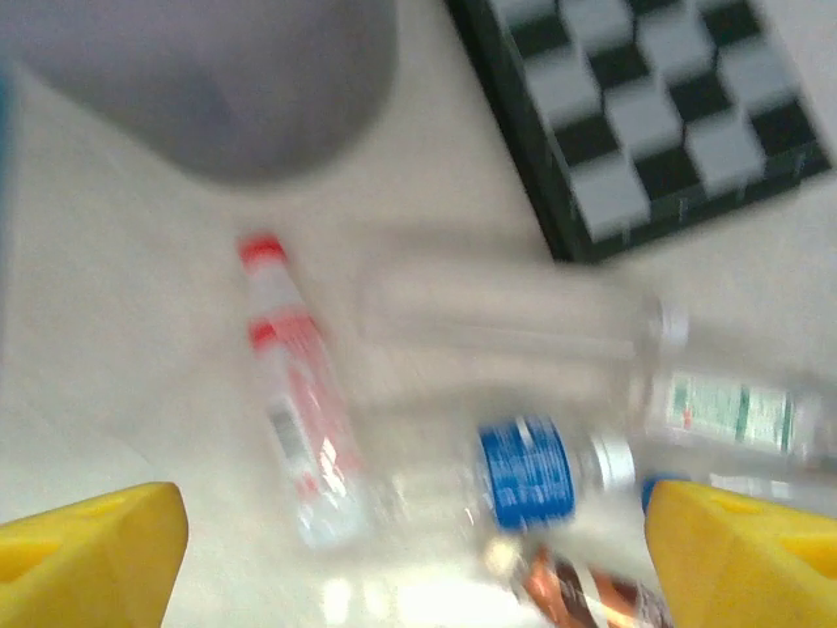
Question: Measure how far the red-labelled bottle at 294,406 is from the gripper's fingertips. Roughly is fine. Tell me briefly.
Answer: 234 mm.

